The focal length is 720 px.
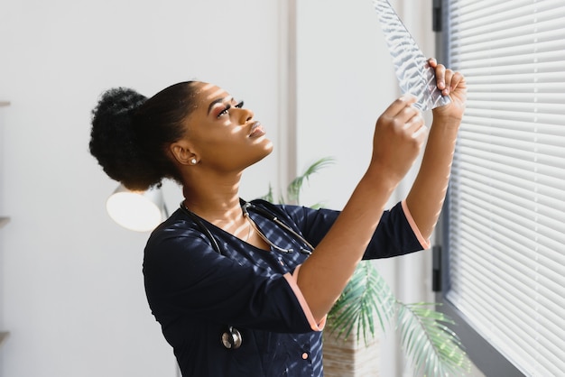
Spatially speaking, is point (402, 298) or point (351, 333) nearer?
point (351, 333)

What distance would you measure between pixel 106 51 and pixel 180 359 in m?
1.75

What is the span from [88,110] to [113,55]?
8.8 inches

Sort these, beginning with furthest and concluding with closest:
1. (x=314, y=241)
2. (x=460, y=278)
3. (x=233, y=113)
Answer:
(x=460, y=278) > (x=314, y=241) > (x=233, y=113)

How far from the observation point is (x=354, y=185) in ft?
8.84

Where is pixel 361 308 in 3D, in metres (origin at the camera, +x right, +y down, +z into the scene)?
(0.23, 0.35, 2.11)

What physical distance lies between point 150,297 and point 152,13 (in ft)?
5.83

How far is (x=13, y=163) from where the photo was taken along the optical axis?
266cm

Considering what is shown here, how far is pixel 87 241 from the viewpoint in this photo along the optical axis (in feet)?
8.89

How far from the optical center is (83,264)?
2.72 metres

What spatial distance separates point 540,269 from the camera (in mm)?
1670

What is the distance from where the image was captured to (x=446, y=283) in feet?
8.20

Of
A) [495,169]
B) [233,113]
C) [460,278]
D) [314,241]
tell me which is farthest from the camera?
[460,278]

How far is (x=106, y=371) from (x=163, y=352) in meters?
0.23

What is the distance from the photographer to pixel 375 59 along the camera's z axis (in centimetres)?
264

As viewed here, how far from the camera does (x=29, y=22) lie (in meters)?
2.62

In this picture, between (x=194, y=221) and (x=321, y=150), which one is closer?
(x=194, y=221)

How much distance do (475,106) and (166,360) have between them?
1.53 m

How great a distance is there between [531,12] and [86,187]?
5.57ft

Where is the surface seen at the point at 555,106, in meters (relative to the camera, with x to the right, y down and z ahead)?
(0.59, -0.18, 1.57)

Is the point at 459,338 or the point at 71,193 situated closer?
the point at 459,338

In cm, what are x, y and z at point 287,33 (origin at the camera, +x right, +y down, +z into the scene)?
(2, -58, 271)

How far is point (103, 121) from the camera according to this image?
1301 millimetres
